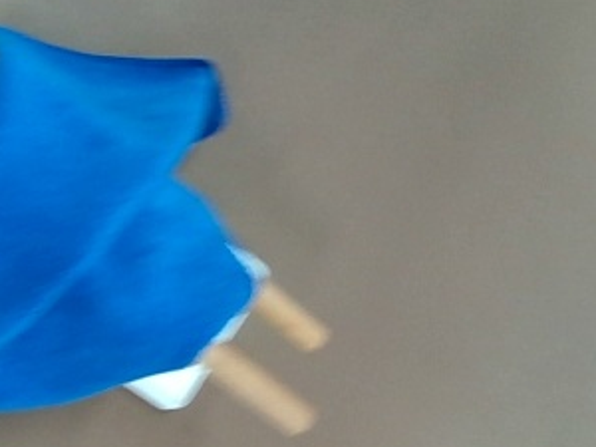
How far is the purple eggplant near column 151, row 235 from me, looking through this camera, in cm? purple eggplant not found
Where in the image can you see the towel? column 70, row 239
